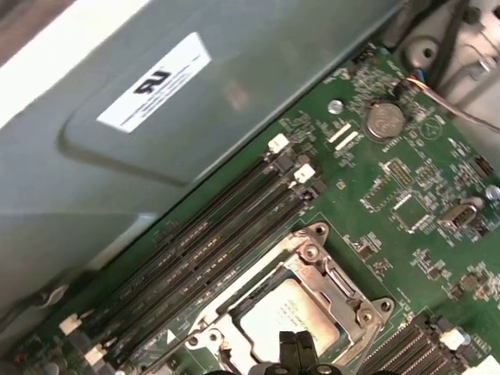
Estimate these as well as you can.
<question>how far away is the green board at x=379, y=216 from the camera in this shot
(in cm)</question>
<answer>That's 19.1 cm.</answer>
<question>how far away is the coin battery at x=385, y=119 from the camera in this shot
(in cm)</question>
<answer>That's 18.5 cm.</answer>
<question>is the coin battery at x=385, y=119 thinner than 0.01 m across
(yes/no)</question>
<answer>no</answer>
